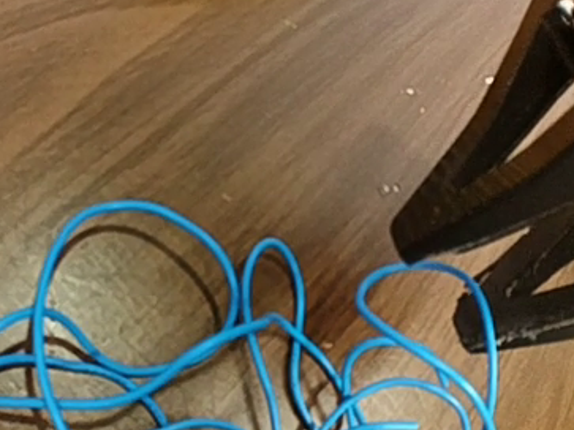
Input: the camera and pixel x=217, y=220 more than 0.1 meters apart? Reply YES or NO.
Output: YES
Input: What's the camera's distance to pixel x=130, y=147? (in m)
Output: 0.130
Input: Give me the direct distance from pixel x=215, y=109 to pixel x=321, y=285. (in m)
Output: 0.057
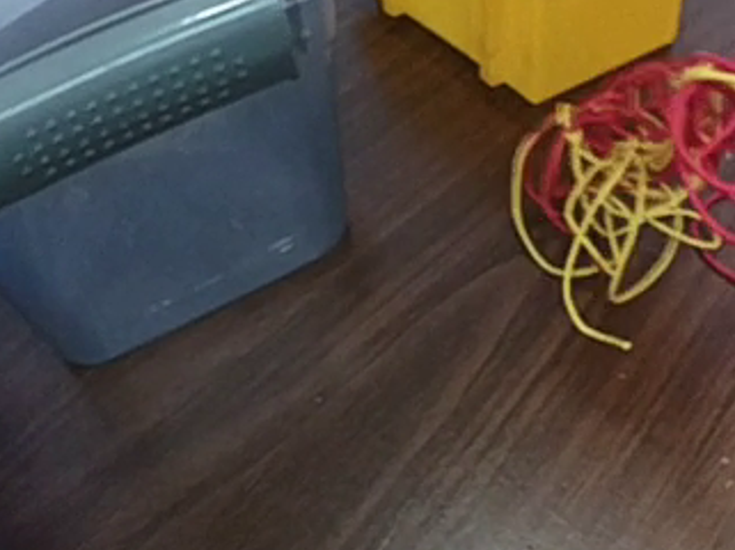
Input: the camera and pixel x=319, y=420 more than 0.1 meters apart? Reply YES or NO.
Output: YES
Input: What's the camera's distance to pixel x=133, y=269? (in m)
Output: 0.257
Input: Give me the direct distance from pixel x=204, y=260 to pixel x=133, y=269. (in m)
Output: 0.027
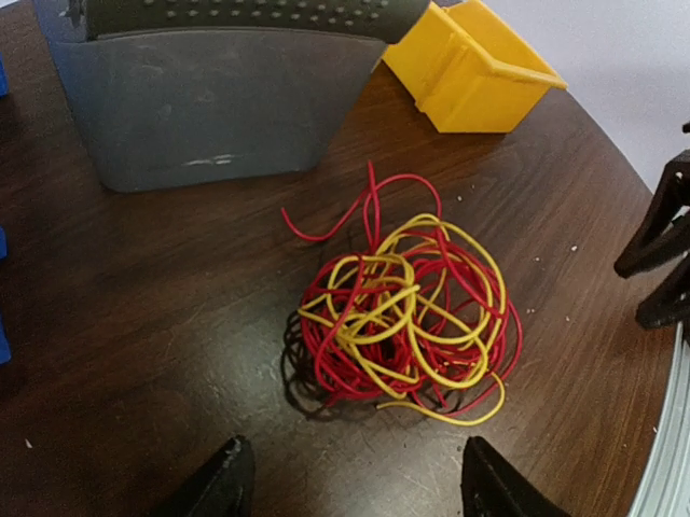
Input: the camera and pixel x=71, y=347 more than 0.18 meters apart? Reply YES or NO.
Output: NO
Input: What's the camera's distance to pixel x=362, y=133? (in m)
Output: 0.237
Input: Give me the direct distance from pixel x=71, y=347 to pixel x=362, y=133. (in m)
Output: 0.214
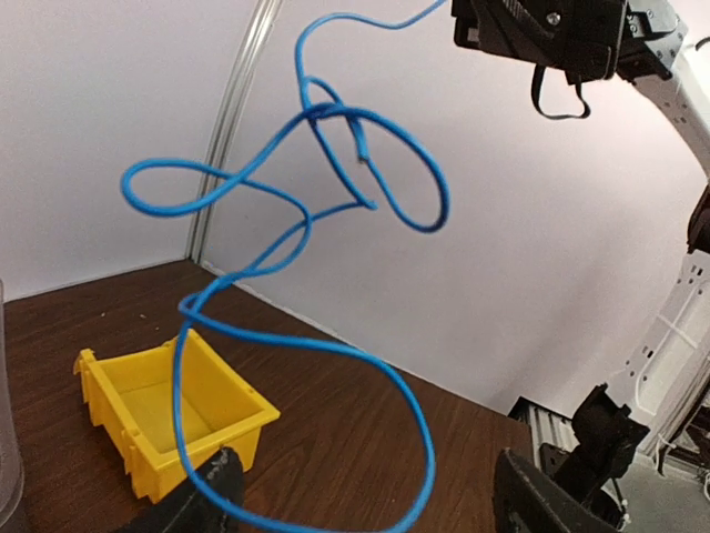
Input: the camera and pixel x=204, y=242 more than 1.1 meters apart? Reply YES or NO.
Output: NO
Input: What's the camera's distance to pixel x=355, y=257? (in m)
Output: 0.644
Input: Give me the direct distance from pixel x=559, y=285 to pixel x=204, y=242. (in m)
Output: 0.687
